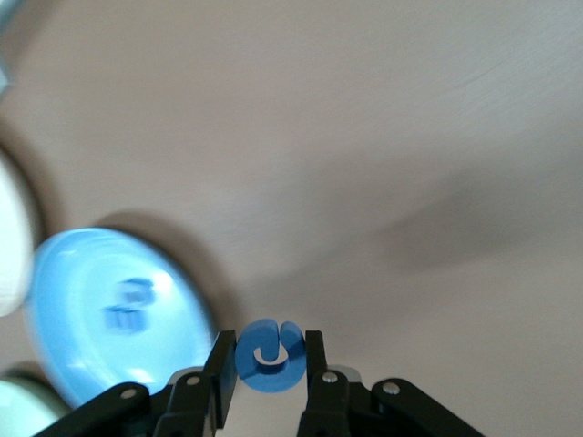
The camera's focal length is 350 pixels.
Input: Is point (380, 105) or is point (124, 367) the farther one from the camera?
Output: point (124, 367)
Input: Say which is more distant from the camera: the blue letter located at (266, 356) or point (495, 330).
Output: point (495, 330)
Input: Quick one: point (265, 205) or point (30, 326), which is farther out from the camera?
Output: point (30, 326)
Input: depth from camera for point (397, 296)
(Unit: centimeters)
Output: 22.8 cm
